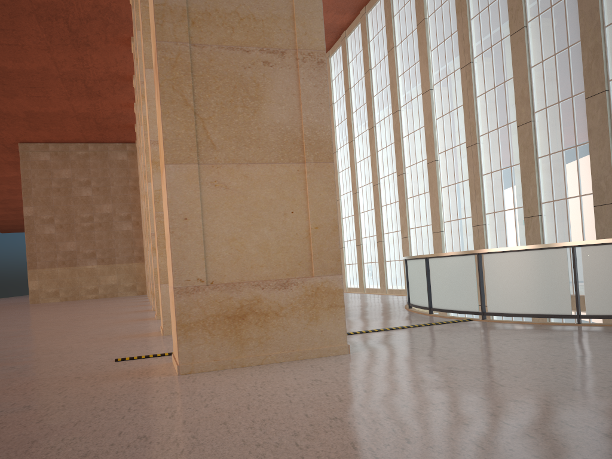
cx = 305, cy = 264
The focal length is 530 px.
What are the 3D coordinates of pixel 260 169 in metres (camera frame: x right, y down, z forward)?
(-0.80, -1.67, 9.34)

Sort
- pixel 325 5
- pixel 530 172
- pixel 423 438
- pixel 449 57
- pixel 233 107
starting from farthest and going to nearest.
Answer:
pixel 325 5 → pixel 449 57 → pixel 530 172 → pixel 233 107 → pixel 423 438

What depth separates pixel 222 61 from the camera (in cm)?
919

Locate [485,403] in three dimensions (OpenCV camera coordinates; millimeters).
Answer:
(1964, 1519, 5783)

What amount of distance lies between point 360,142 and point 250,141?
26330mm

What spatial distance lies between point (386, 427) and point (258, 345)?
14.2 ft

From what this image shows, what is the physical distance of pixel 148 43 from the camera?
15.2 metres

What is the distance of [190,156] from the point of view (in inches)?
353

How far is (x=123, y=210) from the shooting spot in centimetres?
5980

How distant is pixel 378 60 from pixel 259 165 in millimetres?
24922

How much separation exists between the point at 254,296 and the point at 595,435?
584 cm

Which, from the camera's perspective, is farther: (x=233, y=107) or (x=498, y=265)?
(x=498, y=265)

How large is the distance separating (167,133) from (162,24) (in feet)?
6.06

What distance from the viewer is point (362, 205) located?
115 ft

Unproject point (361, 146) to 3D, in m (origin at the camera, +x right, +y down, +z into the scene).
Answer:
(3.64, -7.69, 34.43)

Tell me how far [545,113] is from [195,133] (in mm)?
14890

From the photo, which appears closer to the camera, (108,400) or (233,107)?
(108,400)

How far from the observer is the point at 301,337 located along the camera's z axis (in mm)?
9439

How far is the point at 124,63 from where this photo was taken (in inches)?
1498

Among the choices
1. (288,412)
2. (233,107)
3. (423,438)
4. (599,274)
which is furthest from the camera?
(599,274)

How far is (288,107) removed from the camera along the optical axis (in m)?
9.53

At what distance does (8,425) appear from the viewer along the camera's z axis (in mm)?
6332

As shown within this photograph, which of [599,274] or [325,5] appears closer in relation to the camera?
[599,274]
